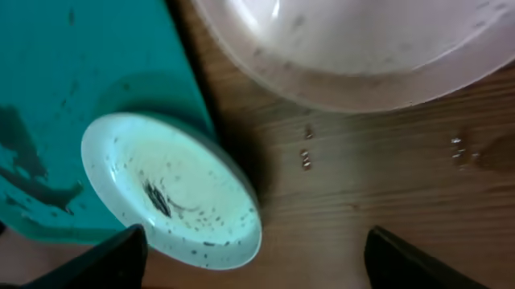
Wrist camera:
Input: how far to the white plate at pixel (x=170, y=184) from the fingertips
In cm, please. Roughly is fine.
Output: approx. 19 centimetres
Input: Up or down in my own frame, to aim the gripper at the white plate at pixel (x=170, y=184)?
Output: down
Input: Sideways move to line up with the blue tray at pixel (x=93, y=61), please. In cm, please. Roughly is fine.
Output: 13 centimetres to the left
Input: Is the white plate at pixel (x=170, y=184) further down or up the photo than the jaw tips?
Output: up
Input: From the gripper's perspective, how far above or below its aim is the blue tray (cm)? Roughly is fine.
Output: 4 centimetres up
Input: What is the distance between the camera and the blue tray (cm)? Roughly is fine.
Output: approx. 21 centimetres
